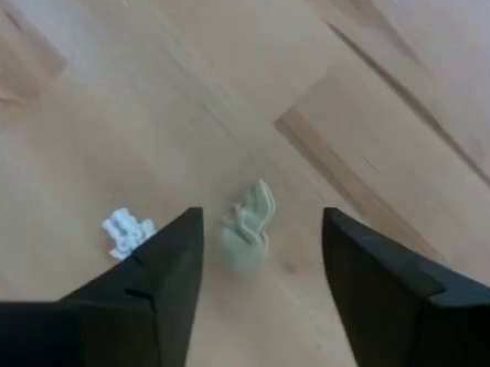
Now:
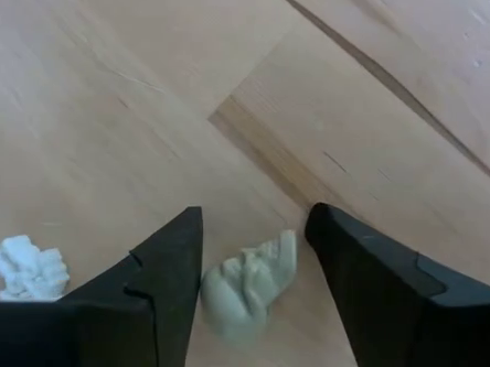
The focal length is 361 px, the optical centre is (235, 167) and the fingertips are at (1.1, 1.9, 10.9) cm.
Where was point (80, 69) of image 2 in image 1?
[171, 79]
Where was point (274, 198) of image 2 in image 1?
[320, 186]
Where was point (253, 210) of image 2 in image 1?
[304, 193]
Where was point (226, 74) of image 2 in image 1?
[288, 90]
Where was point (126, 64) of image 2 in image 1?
[209, 77]
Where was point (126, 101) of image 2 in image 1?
[207, 105]
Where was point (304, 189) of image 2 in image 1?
[343, 181]
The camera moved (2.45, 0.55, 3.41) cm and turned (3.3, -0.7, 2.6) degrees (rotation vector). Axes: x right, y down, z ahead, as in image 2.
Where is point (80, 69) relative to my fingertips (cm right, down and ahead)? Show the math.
In image 1: (171, 79)
Lens distortion: small
Corrected for the turn = (171, 79) rotated by (-3.3, 0.7, -2.6) degrees = (173, 104)
Shift in x = 173 − 80 = 93 px
Pixels from centre = 173 − 235 = -62 px
Depth = (focal length × move right − pixels from centre × move ahead) / shift = (361 × 2.45 − (-62) × 3.41) / 93 = (884.45 − (-211.42)) / 93 = 1095.87 / 93 = 11.8 cm
Right of the camera = (x − centre x) × depth / focal length = (80 − 235) × 11.8 / 361 = -5.1 cm
Down from the camera = (y − centre y) × depth / focal length = (69 − 167) × 11.8 / 361 = -3.2 cm
Offset = (right, down, depth) − fingertips = (-5.1, -3.2, 11.8) − (1.1, 1.9, 10.9) = (-6.2, -5.1, 0.9) cm
Between the fingers? no
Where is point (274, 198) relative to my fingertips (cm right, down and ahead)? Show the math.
In image 1: (320, 186)
Lens distortion: small
Corrected for the turn = (320, 186) rotated by (-3.3, 0.7, -2.6) degrees = (326, 203)
Shift in x = 326 − 274 = 52 px
Pixels from centre = 326 − 235 = 91 px
Depth = (focal length × move right − pixels from centre × move ahead) / shift = (361 × 2.45 − 91 × 3.41) / 52 = (884.45 − 310.31) / 52 = 574.14 / 52 = 11.0 cm
Right of the camera = (x − centre x) × depth / focal length = (274 − 235) × 11.0 / 361 = 1.2 cm
Down from the camera = (y − centre y) × depth / focal length = (198 − 167) × 11.0 / 361 = 0.9 cm
Offset = (right, down, depth) − fingertips = (1.2, 0.9, 11.0) − (1.1, 1.9, 10.9) = (0.1, -1.0, 0.1) cm
Between the fingers? yes
